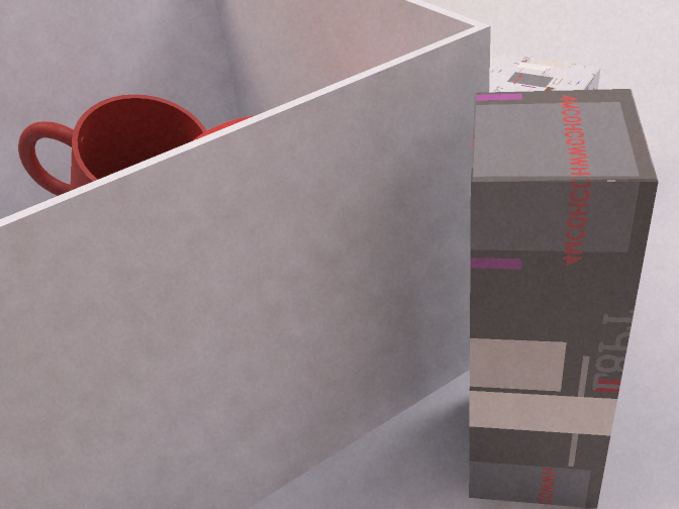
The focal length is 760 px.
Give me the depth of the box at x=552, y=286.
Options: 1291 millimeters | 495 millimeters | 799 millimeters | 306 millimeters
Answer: 306 millimeters
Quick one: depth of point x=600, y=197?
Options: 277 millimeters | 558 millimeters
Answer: 277 millimeters
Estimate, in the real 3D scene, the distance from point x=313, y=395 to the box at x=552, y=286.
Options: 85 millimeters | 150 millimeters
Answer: 150 millimeters
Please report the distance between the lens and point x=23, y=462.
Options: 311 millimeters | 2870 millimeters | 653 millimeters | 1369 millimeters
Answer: 311 millimeters
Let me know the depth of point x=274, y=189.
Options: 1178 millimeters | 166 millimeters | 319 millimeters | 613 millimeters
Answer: 319 millimeters
